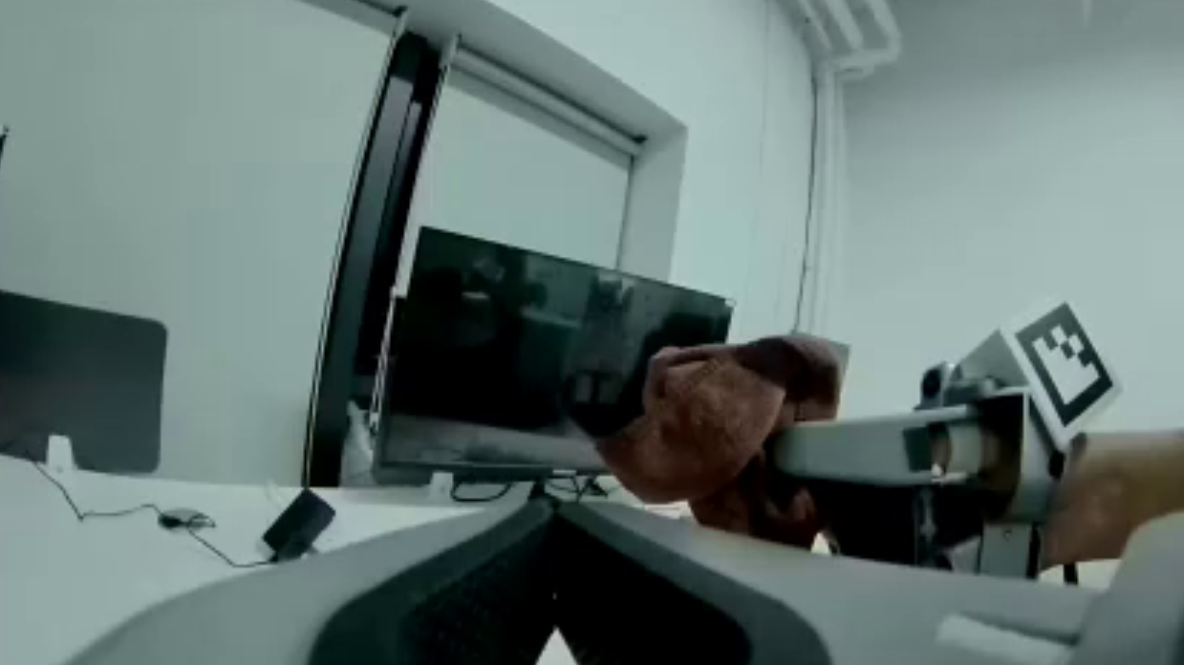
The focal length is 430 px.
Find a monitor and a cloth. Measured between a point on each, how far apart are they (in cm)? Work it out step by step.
Monitor: pixel (517, 353), depth ≈ 67.0 cm
Cloth: pixel (715, 405), depth ≈ 18.6 cm
Difference across the image ≈ 13.8 cm
Depth difference = 67.0 - 18.6 = 48.4 cm
Straight-line distance = √(difference across the image² + depth difference²) = √(13.8² + 48.4²) = 50.3 cm
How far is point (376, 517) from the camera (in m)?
0.62
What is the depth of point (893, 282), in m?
1.81
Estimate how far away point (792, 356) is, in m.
0.19
